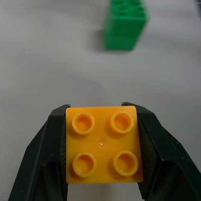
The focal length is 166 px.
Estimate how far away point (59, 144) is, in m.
0.06
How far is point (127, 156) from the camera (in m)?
0.07
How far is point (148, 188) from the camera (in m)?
0.07
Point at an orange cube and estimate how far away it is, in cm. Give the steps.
Pixel: (102, 144)
Edge pixels: (103, 107), (105, 183)
Size in pixels = √((105 - 103)² + (183 - 107)²) = 76 px
Physical size ≈ 3.3 cm
Depth = focal length × physical size / size in pixels = 166 × 3.3 / 76 = 7.2 cm
